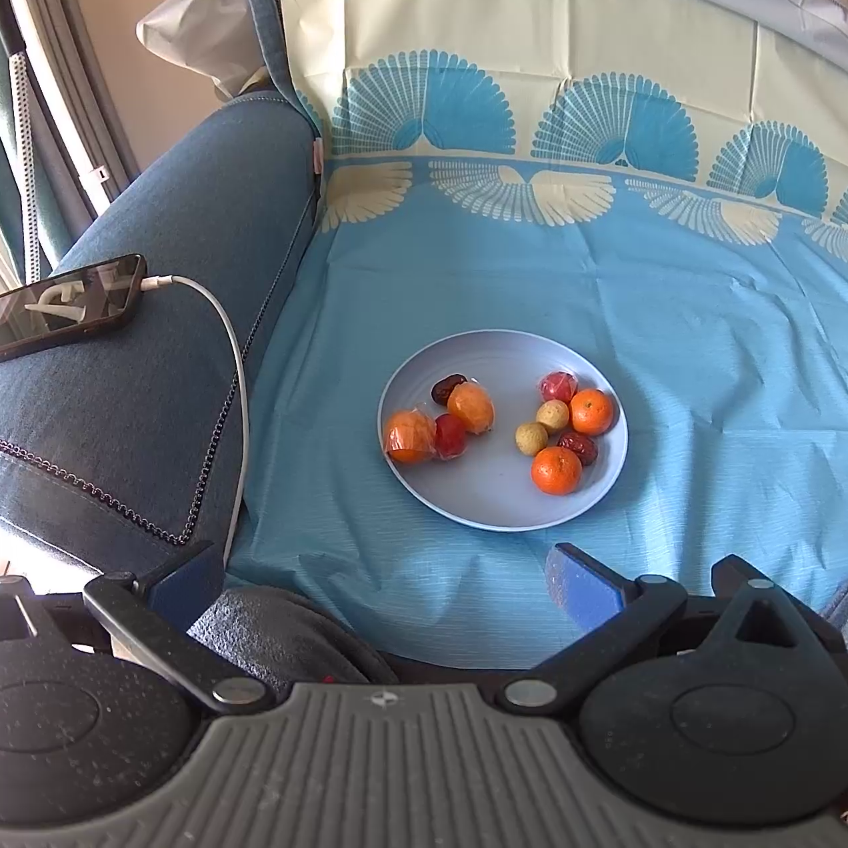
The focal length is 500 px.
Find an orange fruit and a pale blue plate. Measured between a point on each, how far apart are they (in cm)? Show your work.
Orange fruit: pixel (556, 467), depth ~ 34.0 cm
Pale blue plate: pixel (486, 488), depth ~ 36.3 cm
Gap in the image plane ~ 5.0 cm
Depth gap = 36.3 - 34.0 = 2.3 cm
Total distance = sqrt(gap in the image plane**2 + depth gap**2) = sqrt(5.0**2 + 2.3**2) = 5.5 cm
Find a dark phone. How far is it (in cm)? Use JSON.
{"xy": [56, 311], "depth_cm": 29.0}
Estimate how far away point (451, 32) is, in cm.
51.4
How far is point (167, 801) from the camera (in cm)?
3.8
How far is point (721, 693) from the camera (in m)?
0.05
